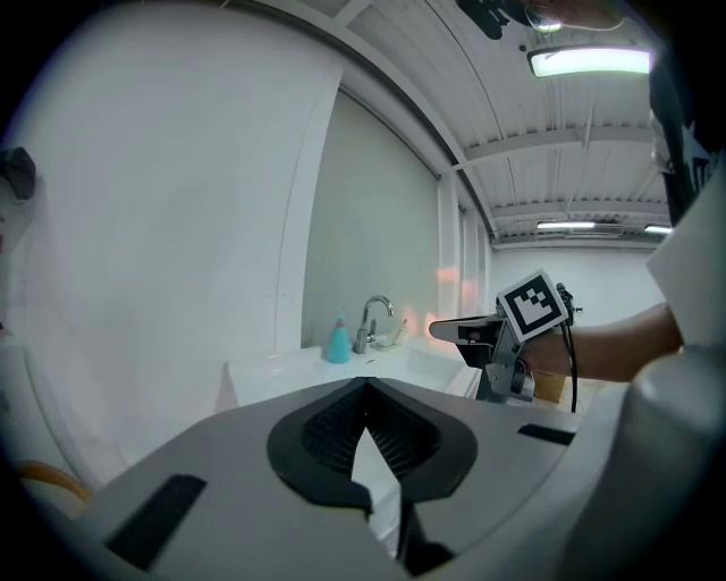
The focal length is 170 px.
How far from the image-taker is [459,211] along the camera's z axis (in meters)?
2.54

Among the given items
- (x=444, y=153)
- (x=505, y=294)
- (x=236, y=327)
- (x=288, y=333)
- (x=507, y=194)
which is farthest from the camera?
(x=507, y=194)

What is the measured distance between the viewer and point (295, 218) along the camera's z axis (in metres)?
0.57

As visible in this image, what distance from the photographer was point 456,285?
1761mm

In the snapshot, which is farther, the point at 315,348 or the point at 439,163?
the point at 439,163

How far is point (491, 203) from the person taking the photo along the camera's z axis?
2.88 metres

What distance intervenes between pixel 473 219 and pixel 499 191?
33.24 inches

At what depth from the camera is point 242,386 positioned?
35.1cm

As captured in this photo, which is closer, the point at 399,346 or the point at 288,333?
the point at 288,333

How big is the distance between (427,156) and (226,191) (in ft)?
6.89

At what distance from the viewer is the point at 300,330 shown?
1.935 ft

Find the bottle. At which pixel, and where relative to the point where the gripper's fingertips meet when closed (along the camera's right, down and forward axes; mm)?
(338, 342), offset (-98, 137, 488)

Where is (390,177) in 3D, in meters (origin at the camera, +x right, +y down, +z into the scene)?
(0.218, -0.898, 1.219)

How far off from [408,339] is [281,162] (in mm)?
1116

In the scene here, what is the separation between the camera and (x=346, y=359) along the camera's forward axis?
614 millimetres

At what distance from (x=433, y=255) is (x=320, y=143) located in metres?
1.49

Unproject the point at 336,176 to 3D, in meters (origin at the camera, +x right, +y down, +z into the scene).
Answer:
(-0.153, -0.640, 0.859)

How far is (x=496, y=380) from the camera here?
7.13 inches
